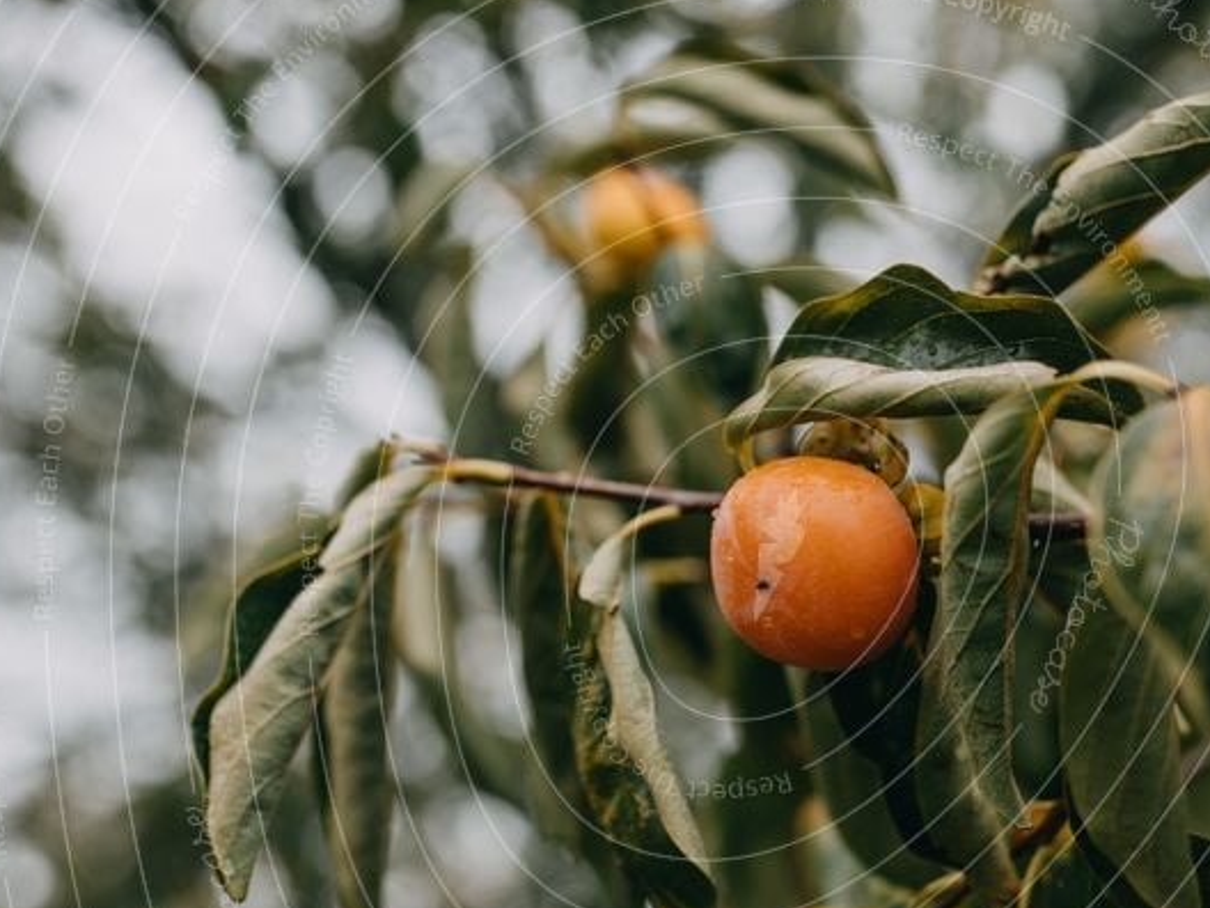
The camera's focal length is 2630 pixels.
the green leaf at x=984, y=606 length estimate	0.136 meters
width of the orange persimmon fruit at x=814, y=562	0.071 meters
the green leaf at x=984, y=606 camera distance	0.794 meters
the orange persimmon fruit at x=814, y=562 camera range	0.829 meters
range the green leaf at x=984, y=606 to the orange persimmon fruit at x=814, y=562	0.063 meters
